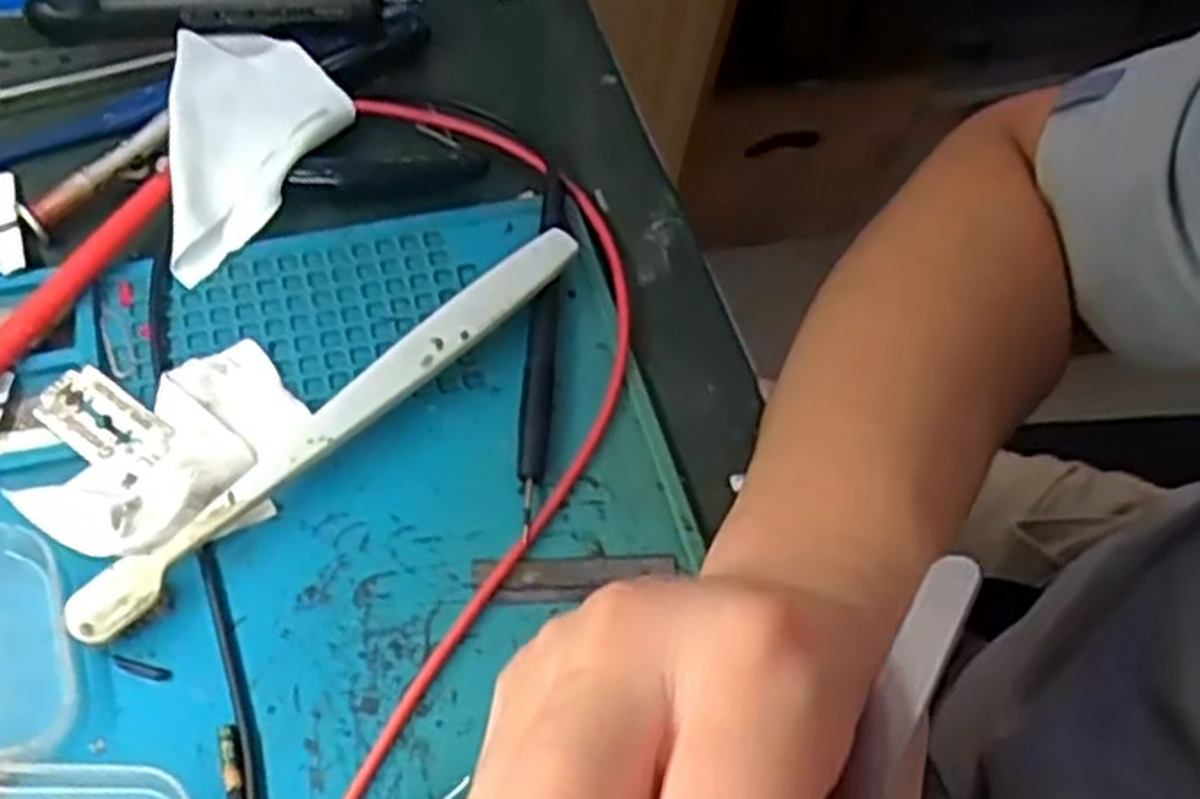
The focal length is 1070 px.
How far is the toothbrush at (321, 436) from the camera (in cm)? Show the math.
Edge pixels: (69, 634), (574, 239)
True size parallel to the image plane ≈ 18.5 cm
Size in pixels = √((574 - 69)² + (634 - 239)²) = 641 px
Depth = focal length × true size / size in pixels = 1070 × 18.5 / 641 = 30.9 cm
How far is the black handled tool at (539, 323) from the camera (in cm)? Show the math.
Edge pixels: (555, 168), (527, 526)
True size parallel to the image plane ≈ 11.2 cm
Size in pixels = √((555 - 527)² + (526 - 168)²) = 359 px
Depth = focal length × true size / size in pixels = 1070 × 11.2 / 359 = 33.4 cm
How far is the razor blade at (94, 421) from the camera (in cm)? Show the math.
Edge pixels: (53, 382), (153, 463)
True size parallel to the image plane ≈ 3.7 cm
Size in pixels = √((153 - 53)² + (463 - 382)²) = 129 px
Depth = focal length × true size / size in pixels = 1070 × 3.7 / 129 = 30.7 cm
